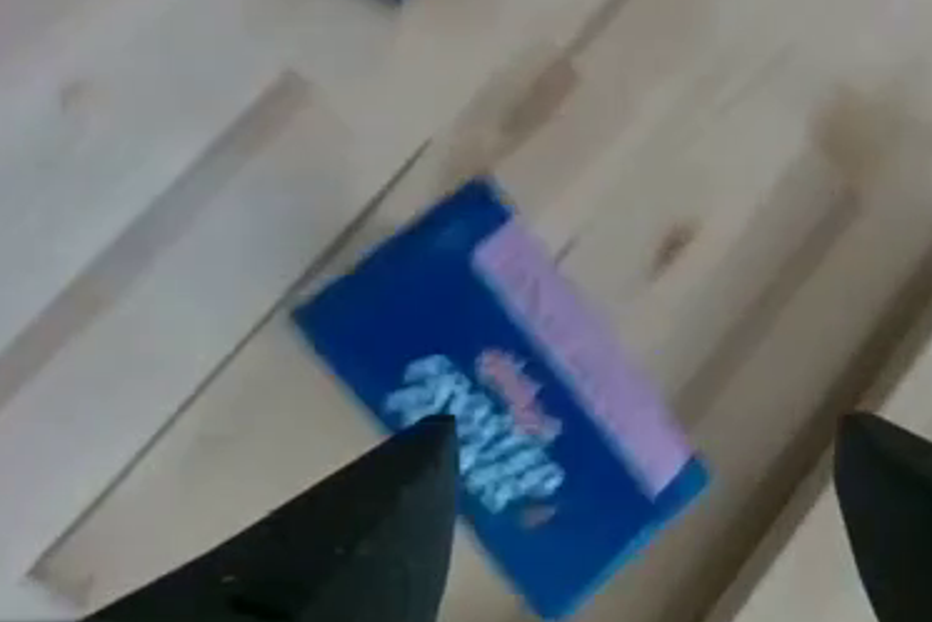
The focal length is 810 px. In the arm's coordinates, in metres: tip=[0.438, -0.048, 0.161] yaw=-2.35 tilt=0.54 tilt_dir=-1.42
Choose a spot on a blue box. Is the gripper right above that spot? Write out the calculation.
Blue box: at (500, 398)
Where the gripper would land: (586, 440)
Offset right in the picture ≈ -0.016 m
Offset up in the picture ≈ 0.007 m
Picture right, in the arm's axes = (cos(yaw), sin(yaw)) = (cos(-2.35), sin(-2.35)) = (-0.703, -0.711)
Picture up, in the arm's axes = (-sin(yaw), cos(yaw)) = (0.711, -0.703)
Move = offset right · picture right + offset up · picture up = -0.016 · (-0.703, -0.711) + 0.007 · (0.711, -0.703) = (0.016, 0.006) m
Goal = tip + move = (0.438, -0.048) + (0.016, 0.006) = (0.454, -0.042) m
Distance to move = √(0.016² + 0.006²) = 0.017 m
Lined up (within 0.02 m)? 0.017 < 0.02, so yes
